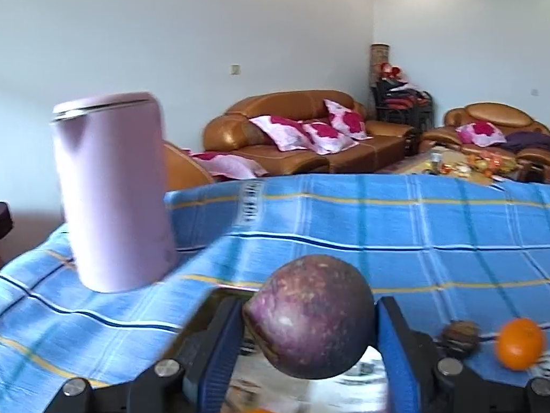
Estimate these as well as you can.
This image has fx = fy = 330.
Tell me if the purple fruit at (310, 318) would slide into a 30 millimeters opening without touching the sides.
no
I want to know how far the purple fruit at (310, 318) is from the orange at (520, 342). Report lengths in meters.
approx. 0.21 meters
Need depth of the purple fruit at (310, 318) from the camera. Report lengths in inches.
approx. 4 inches
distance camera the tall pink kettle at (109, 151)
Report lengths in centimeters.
approx. 27 centimeters
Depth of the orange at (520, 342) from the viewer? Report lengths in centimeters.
approx. 21 centimeters
